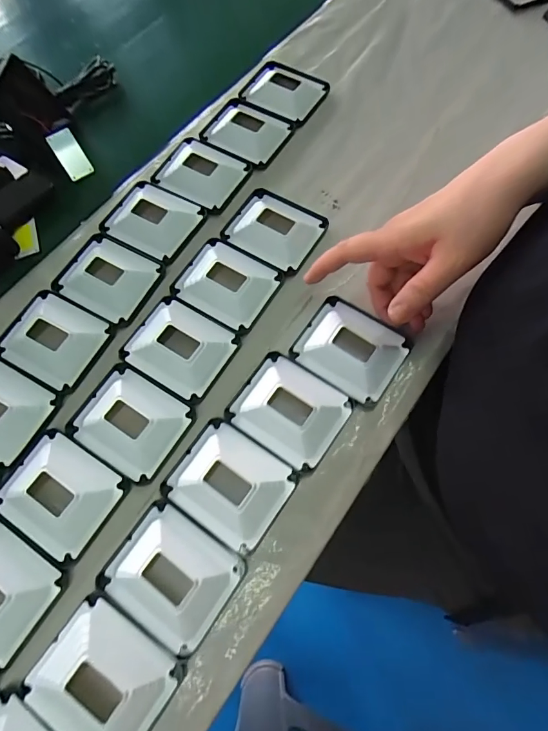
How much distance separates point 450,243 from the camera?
0.851ft

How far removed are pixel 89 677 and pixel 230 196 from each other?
1.239ft

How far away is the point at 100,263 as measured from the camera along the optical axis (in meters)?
0.347

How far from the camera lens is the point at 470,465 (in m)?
0.237

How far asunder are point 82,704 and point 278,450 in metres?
0.186

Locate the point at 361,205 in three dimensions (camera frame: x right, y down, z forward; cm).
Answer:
(8.3, -15.3, 38.9)

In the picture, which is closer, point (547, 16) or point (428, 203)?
point (428, 203)

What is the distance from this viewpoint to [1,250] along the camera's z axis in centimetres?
37.3

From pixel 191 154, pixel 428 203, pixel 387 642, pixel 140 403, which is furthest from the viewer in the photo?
pixel 387 642

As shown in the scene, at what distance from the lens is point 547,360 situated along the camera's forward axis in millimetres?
215

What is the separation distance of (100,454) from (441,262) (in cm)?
27.2

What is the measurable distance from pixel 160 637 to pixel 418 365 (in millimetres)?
260

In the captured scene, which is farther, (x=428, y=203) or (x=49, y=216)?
(x=49, y=216)

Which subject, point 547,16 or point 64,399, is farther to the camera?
point 547,16

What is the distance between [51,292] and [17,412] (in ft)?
0.356

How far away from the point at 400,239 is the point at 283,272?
11.2cm

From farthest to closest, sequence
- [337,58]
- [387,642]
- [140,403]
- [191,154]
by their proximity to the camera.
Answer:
[387,642], [337,58], [191,154], [140,403]

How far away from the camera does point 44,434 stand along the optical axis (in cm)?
30.6

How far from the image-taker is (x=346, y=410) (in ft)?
1.000

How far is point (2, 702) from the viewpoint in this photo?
24.7 cm

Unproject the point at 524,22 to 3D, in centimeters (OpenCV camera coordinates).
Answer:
(29.8, -40.8, 48.6)

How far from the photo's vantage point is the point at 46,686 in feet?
0.796

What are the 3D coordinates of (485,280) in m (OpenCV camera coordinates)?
(0.146, -0.059, 0.283)
